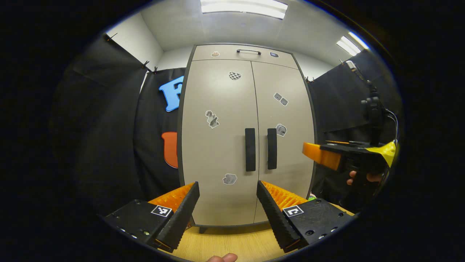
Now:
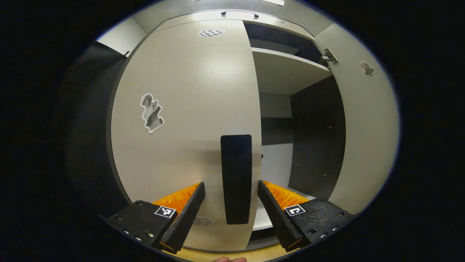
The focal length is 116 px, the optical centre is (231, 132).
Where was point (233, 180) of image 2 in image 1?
[249, 143]
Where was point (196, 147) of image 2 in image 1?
[233, 134]
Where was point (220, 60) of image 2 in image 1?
[242, 98]
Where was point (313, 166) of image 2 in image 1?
hidden
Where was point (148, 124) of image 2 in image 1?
[210, 124]
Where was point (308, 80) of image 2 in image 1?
hidden
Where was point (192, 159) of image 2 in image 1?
[231, 139]
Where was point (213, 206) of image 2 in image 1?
[237, 163]
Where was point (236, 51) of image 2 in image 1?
[248, 92]
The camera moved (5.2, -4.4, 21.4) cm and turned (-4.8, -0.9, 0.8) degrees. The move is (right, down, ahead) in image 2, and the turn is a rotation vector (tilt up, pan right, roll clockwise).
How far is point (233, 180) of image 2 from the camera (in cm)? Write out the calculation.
In image 1: (249, 143)
Lens distortion: too large to triangulate
Depth ~ 10.2 cm
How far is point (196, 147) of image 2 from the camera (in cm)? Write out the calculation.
In image 1: (233, 134)
Lens distortion: small
Corrected for the turn = (233, 134) rotated by (4.8, 0.9, -0.8) degrees = (235, 124)
Shift in x = 235 - 196 = 39 px
Pixels from centre = 235 - 231 = 4 px
Depth = (focal length * move right - pixels from centre * move ahead) / shift = (116 * 5.2 - 4 * 21.4) / 39 = (603.2 - 85.6) / 39 = 517.6 / 39 = 13.3 cm
